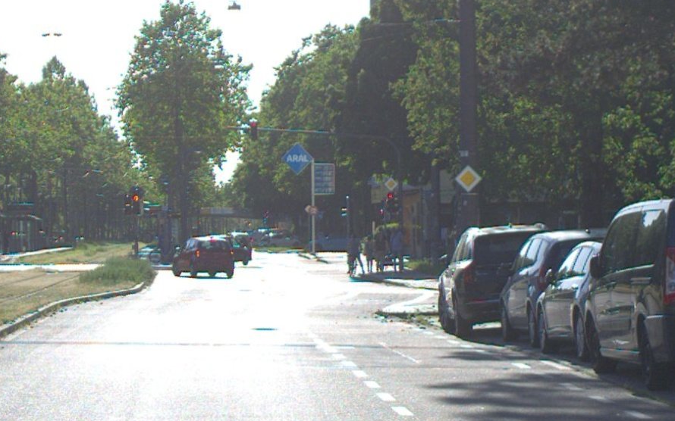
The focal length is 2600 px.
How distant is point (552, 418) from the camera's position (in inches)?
900

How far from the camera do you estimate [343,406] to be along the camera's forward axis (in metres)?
23.8

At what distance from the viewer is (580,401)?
82.2ft

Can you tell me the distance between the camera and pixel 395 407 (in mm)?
24110
